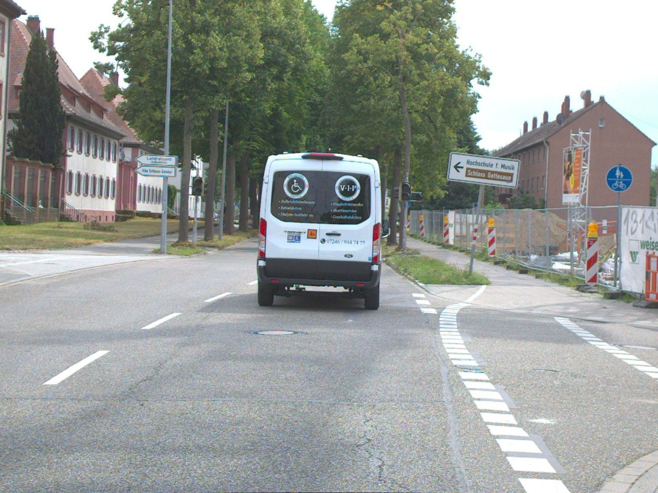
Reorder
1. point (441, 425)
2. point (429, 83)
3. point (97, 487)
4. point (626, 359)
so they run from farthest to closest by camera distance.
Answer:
point (429, 83), point (626, 359), point (441, 425), point (97, 487)

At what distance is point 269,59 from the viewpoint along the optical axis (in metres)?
53.6

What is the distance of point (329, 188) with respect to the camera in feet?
71.3

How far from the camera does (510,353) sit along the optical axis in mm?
16138

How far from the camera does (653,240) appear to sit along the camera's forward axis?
29.1 metres

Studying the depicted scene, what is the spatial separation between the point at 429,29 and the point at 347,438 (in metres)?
52.4

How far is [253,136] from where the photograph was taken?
7686 cm

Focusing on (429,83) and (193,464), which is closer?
(193,464)

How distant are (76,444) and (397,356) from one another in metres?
6.47

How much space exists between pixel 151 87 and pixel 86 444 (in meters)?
44.6

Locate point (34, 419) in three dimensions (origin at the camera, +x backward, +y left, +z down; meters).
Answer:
(-10.13, 2.12, 1.24)

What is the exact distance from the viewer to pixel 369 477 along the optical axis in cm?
819

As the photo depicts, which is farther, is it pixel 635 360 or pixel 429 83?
pixel 429 83

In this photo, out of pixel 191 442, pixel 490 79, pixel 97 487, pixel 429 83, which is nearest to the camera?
pixel 97 487

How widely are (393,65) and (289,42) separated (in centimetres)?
485

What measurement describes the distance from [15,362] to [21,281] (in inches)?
585

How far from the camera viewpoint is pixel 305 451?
889 centimetres

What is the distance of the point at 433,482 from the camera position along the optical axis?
8.01m

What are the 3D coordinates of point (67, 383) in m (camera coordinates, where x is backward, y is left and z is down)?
(-12.34, 2.29, 1.19)

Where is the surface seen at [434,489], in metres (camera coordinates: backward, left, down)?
(-7.90, -0.59, 1.35)

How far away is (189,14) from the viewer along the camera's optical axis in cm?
5049

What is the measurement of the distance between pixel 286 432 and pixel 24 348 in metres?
6.42

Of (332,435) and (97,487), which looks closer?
(97,487)
